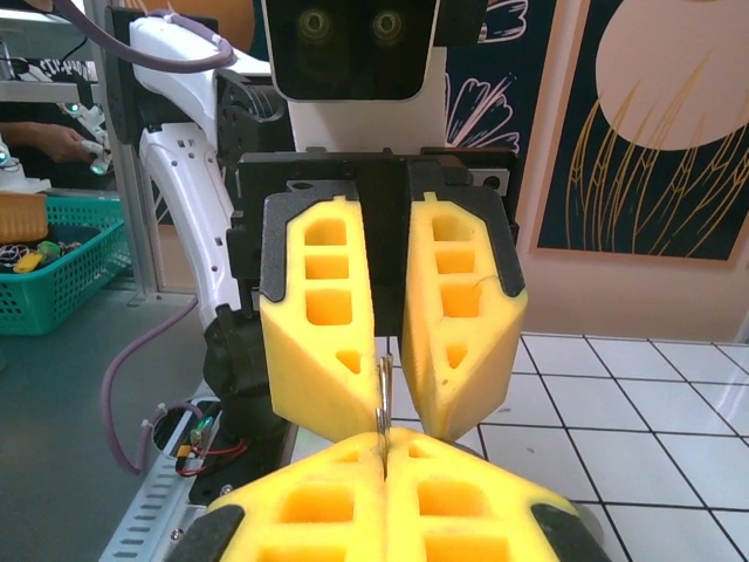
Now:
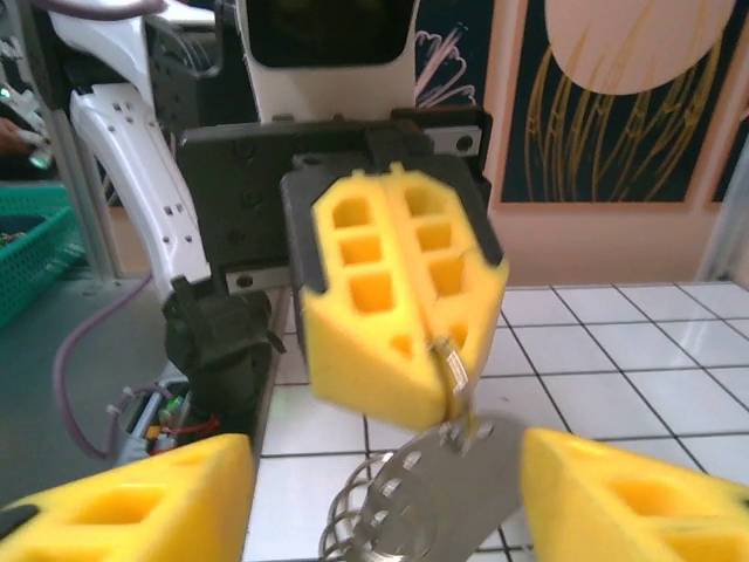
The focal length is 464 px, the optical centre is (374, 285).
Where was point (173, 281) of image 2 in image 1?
[217, 308]
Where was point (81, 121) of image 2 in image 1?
[148, 155]
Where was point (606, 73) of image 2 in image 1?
[654, 128]
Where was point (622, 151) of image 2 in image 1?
[665, 205]
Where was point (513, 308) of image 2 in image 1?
[543, 355]
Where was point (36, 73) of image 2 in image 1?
[114, 111]
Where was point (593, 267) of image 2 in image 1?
[628, 318]
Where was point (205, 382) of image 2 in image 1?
[237, 406]
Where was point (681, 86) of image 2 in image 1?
[730, 145]
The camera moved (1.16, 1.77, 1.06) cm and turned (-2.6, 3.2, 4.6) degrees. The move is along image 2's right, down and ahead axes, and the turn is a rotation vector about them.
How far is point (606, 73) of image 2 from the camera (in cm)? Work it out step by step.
In image 1: (654, 128)
Lens distortion: small
Corrected for the turn = (654, 128) rotated by (2.6, -3.2, -4.6) degrees = (610, 89)
Shift in y = 89 − 73 = 16 px
Pixels from centre = 89 − 285 = -196 px
Depth = (focal length × move down − pixels from centre × move ahead) ÷ shift = (464 × 1.77 − (-196) × 1.06) ÷ 16 = (821.28 − (-207.76)) ÷ 16 = 1029.04 ÷ 16 = 64.3 cm
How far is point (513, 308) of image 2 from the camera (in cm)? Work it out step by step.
In image 1: (543, 355)
Lens distortion: small
Corrected for the turn = (543, 355) rotated by (2.6, -3.2, -4.6) degrees = (518, 320)
Shift in y = 320 − 308 = 12 px
Pixels from centre = 320 − 285 = 35 px
Depth = (focal length × move down − pixels from centre × move ahead) ÷ shift = (464 × 1.77 − 35 × 1.06) ÷ 12 = (821.28 − 37.1) ÷ 12 = 784.18 ÷ 12 = 65.3 cm
